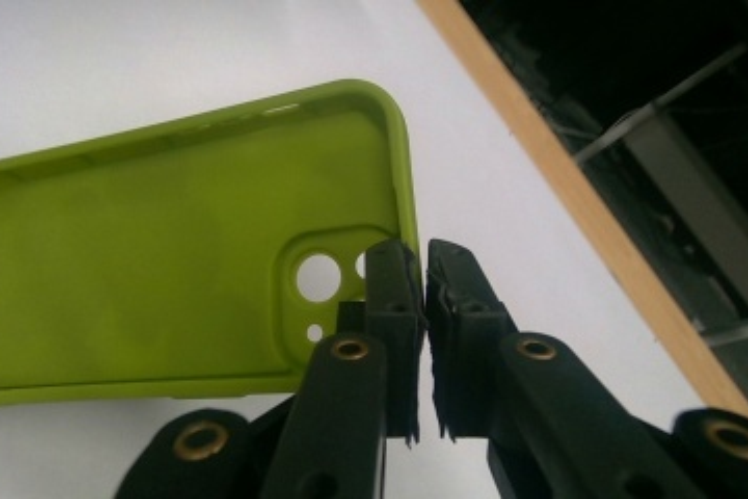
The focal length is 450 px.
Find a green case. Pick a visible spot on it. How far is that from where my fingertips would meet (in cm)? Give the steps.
Where the fingertips would meet: at (410, 275), depth: about 11.2 cm
Green case: at (129, 240), depth: about 11.8 cm
Forward = object depth - fingertip depth = 11.8 - 11.2 = 0.6 cm
Right of the fingertips: about -7.3 cm
Down from the fingertips: about -0.9 cm
Distance = sqrt(forward^2 + right^2 + down^2) = sqrt(0.6^2 + (-7.3)^2 + (-0.9)^2) = 7.4 cm
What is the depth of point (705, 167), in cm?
141.7
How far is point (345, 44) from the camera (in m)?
0.313
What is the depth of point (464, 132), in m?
0.340
